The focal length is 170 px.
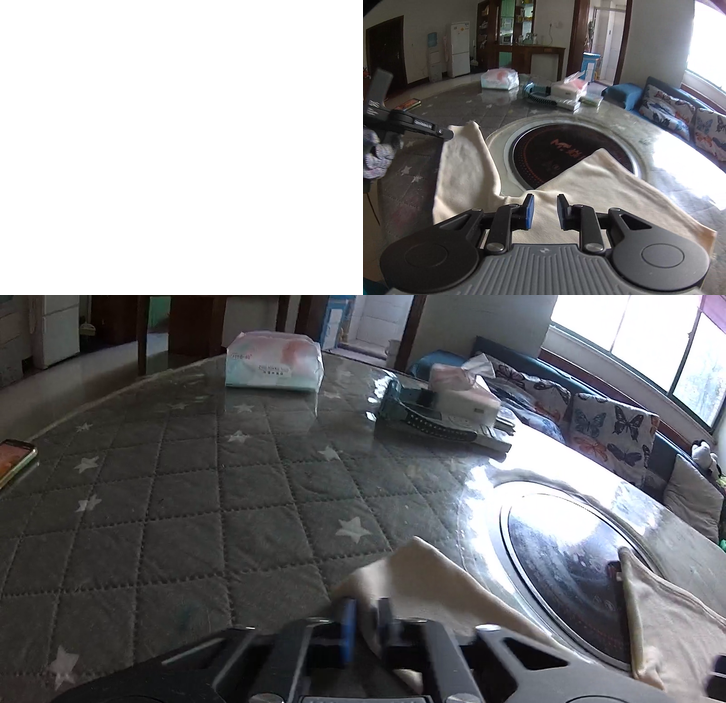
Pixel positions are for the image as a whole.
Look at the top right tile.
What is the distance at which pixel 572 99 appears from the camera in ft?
1.57

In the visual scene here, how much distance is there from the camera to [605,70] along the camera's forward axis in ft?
12.83

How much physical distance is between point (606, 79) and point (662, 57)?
9.568 feet

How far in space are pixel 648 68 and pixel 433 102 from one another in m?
2.10

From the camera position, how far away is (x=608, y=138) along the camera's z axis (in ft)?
1.18

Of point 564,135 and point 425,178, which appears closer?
point 425,178

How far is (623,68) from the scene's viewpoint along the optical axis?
173.9 cm

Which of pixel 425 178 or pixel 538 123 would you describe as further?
pixel 538 123

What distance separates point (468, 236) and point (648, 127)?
0.53m

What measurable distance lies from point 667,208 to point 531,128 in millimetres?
311

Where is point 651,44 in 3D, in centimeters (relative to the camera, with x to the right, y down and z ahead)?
(124.2, -131.0, 132.4)

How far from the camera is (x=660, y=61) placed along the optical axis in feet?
4.47

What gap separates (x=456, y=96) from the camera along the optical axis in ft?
1.65

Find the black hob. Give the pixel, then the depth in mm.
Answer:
[566,147], 324 mm

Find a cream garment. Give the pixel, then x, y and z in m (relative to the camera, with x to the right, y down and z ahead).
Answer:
(590, 188), at (0.067, 0.046, 0.238)

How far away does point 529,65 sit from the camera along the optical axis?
2.28 m

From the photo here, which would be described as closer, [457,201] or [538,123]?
[457,201]

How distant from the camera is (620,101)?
3.936 feet

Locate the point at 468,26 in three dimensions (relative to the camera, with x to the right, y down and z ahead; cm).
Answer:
(-182.3, -314.8, 281.7)
